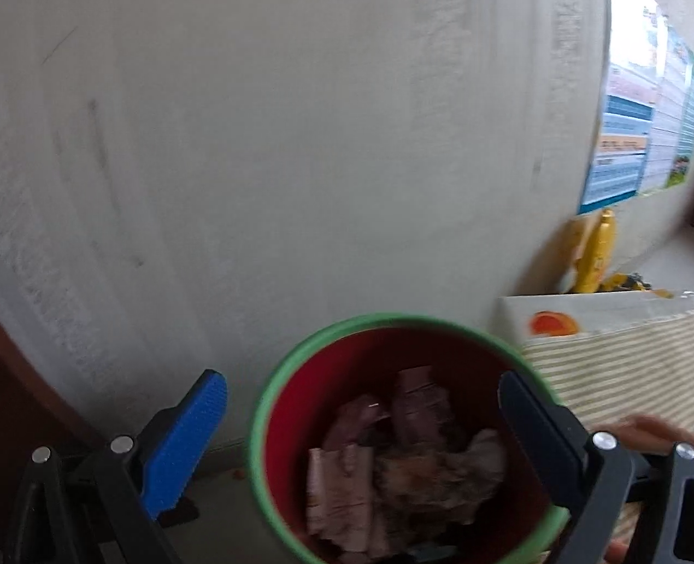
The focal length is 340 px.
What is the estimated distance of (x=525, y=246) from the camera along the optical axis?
587 millimetres

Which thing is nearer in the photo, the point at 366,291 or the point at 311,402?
the point at 311,402

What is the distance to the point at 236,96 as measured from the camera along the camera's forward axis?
26.7cm

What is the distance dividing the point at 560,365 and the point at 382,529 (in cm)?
23.4

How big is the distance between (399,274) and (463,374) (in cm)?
21.5

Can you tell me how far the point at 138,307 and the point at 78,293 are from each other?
8.2 centimetres

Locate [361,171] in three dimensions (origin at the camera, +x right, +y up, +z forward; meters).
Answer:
(0.016, 0.125, 0.366)

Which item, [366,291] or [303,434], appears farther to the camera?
[366,291]

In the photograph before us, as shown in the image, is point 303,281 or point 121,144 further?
point 303,281

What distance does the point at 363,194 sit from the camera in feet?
1.268

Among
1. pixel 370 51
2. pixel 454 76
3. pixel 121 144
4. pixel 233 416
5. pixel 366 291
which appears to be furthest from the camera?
pixel 233 416

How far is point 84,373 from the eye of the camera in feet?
1.188

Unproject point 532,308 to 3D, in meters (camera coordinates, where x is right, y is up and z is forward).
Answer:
(0.207, -0.030, 0.335)

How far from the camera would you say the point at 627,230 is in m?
0.802

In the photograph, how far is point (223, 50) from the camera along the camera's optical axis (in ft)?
0.770

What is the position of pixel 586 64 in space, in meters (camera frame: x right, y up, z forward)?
(0.409, 0.380, 0.378)

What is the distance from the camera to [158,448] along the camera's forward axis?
0.068 m

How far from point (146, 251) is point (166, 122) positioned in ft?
0.456

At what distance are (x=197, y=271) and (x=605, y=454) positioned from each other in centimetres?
38.6

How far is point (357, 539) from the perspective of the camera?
0.794 ft

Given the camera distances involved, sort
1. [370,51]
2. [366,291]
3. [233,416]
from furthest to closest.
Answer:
[233,416], [366,291], [370,51]

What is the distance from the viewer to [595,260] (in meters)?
0.584

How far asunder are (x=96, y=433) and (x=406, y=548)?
0.537 metres
